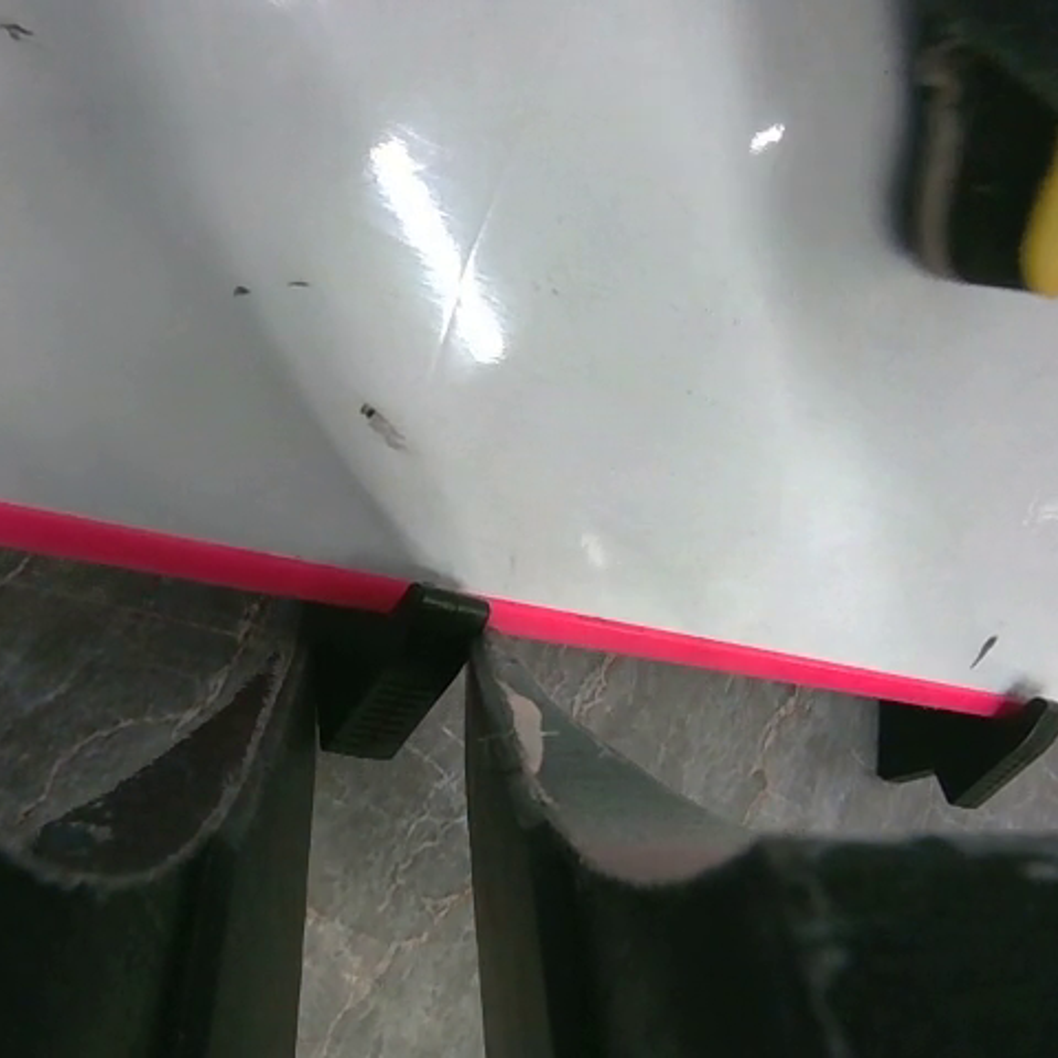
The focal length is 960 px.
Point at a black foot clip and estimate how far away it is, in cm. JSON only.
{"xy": [955, 748], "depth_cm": 21.5}
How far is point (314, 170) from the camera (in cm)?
10.9
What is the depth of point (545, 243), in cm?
12.3
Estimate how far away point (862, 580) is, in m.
0.173
